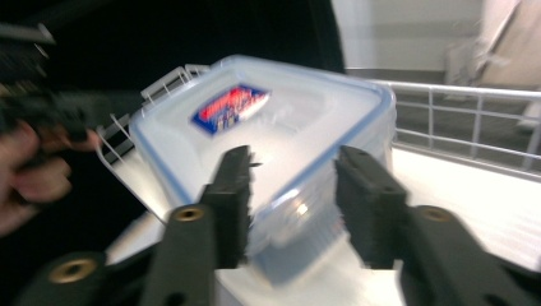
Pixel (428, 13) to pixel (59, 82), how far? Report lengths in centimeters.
159.4 centimeters.
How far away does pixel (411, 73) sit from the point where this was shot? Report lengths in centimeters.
155.4 centimeters.
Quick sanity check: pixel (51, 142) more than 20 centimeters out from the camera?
Yes.
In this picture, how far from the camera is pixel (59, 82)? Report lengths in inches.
36.3 inches.
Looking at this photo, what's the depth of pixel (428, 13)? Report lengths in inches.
52.7 inches.
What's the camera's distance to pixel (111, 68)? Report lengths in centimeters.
102.1 centimeters.
